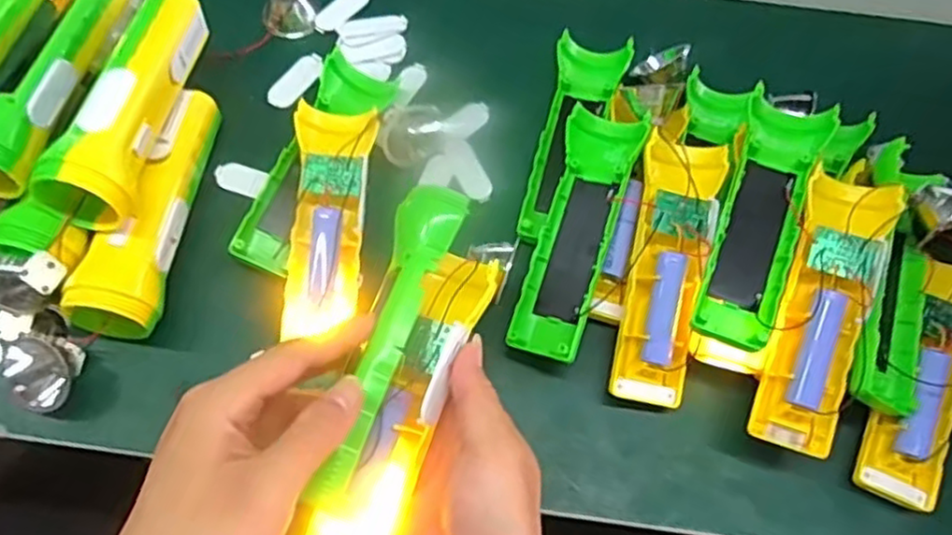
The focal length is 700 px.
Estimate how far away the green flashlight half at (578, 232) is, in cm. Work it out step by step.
Opposite edges: (608, 119), (540, 356)
Real span ≈ 15.0 cm
Span in pixels = √((608 − 540)² + (356 − 119)²) = 247 px
Depth = focal length × real span ÷ span in pixels = 700 × 15.0 ÷ 247 = 42.5 cm
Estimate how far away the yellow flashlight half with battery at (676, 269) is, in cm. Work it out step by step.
Opposite edges: (690, 146), (638, 403)
Real span ≈ 15.3 cm
Span in pixels = √((690 − 638)² + (403 − 146)²) = 262 px
Depth = focal length × real span ÷ span in pixels = 700 × 15.3 ÷ 262 = 40.9 cm
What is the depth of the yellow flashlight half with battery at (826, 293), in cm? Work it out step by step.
Opposite edges: (859, 185), (790, 450)
Real span ≈ 15.1 cm
Span in pixels = √((859 − 790)² + (450 − 185)²) = 274 px
Depth = focal length × real span ÷ span in pixels = 700 × 15.1 ÷ 274 = 38.6 cm
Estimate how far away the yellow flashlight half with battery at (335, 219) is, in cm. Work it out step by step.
Opposite edges: (335, 114), (308, 337)
Real span ≈ 13.8 cm
Span in pixels = √((335 − 308)² + (337 − 114)²) = 225 px
Depth = focal length × real span ÷ span in pixels = 700 × 13.8 ÷ 225 = 42.9 cm
